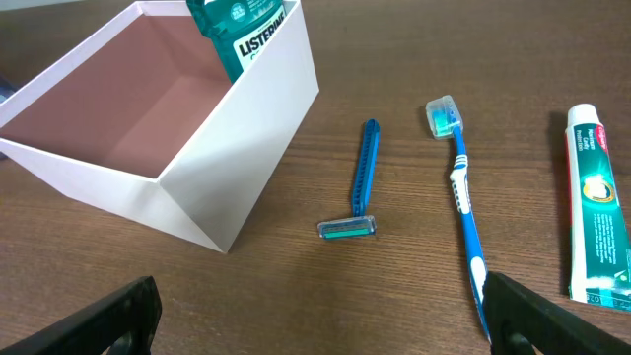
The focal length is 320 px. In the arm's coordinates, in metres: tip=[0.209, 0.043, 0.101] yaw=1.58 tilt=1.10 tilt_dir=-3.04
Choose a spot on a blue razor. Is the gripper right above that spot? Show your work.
Blue razor: pixel (358, 226)
Going straight down, the gripper lands: below the picture
Offset right in the picture: about 0.014 m
Offset up in the picture: about 0.076 m
Picture right, in the arm's axes = (cos(yaw), sin(yaw)) = (cos(1.58), sin(1.58)) = (-0.009, 1.000)
Picture up, in the arm's axes = (-sin(yaw), cos(yaw)) = (-1.000, -0.009)
Move = offset right * picture right + offset up * picture up = 0.014 * (-0.009, 1.000) + 0.076 * (-1.000, -0.009) = (-0.076, 0.013) m
Goal = tip + move = (0.209, 0.043) + (-0.076, 0.013) = (0.133, 0.056) m
Length of the move = sqrt((-0.076)^2 + 0.013^2) = 0.077 m
Lined up (within 0.02 m)? 0.077 >= 0.02, so no
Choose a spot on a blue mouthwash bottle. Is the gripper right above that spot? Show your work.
Blue mouthwash bottle: pixel (240, 23)
Going straight down, the gripper lands: below the picture
Offset right in the picture: about -0.053 m
Offset up in the picture: about 0.191 m
Picture right, in the arm's axes = (cos(yaw), sin(yaw)) = (cos(1.58), sin(1.58)) = (-0.009, 1.000)
Picture up, in the arm's axes = (-sin(yaw), cos(yaw)) = (-1.000, -0.009)
Move = offset right * picture right + offset up * picture up = -0.053 * (-0.009, 1.000) + 0.191 * (-1.000, -0.009) = (-0.191, -0.055) m
Goal = tip + move = (0.209, 0.043) + (-0.191, -0.055) = (0.018, -0.012) m
Length of the move = sqrt((-0.191)^2 + (-0.055)^2) = 0.199 m
Lined up (within 0.02 m)? 0.199 >= 0.02, so no
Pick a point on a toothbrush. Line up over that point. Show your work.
Toothbrush: pixel (444, 114)
Going straight down, the gripper lands: below the picture
Offset right in the picture: about 0.091 m
Offset up in the picture: about 0.169 m
Picture right, in the arm's axes = (cos(yaw), sin(yaw)) = (cos(1.58), sin(1.58)) = (-0.009, 1.000)
Picture up, in the arm's axes = (-sin(yaw), cos(yaw)) = (-1.000, -0.009)
Move = offset right * picture right + offset up * picture up = 0.091 * (-0.009, 1.000) + 0.169 * (-1.000, -0.009) = (-0.170, 0.089) m
Goal = tip + move = (0.209, 0.043) + (-0.170, 0.089) = (0.039, 0.132) m
Length of the move = sqrt((-0.170)^2 + 0.089^2) = 0.192 m
Lined up already (within 0.02 m)? 0.192 >= 0.02, so no
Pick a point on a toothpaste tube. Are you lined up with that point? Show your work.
Toothpaste tube: pixel (601, 252)
Going straight down, the gripper lands: below the picture
Offset right in the picture: about 0.144 m
Offset up in the picture: about 0.044 m
Picture right, in the arm's axes = (cos(yaw), sin(yaw)) = (cos(1.58), sin(1.58)) = (-0.009, 1.000)
Picture up, in the arm's axes = (-sin(yaw), cos(yaw)) = (-1.000, -0.009)
Move = offset right * picture right + offset up * picture up = 0.144 * (-0.009, 1.000) + 0.044 * (-1.000, -0.009) = (-0.045, 0.144) m
Goal = tip + move = (0.209, 0.043) + (-0.045, 0.144) = (0.164, 0.187) m
Length of the move = sqrt((-0.045)^2 + 0.144^2) = 0.151 m
Lined up (within 0.02 m)? 0.151 >= 0.02, so no
